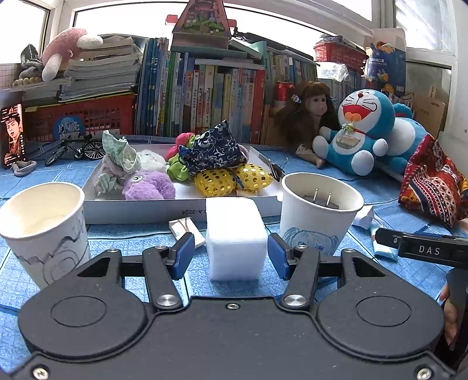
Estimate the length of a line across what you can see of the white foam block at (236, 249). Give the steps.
Real size ≈ 7.7 cm
Edge pixels: (236, 197), (236, 280)
Size in pixels = 280 − 197 = 83 px
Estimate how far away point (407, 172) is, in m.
0.393
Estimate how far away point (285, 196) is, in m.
0.178
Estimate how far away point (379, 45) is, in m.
0.611
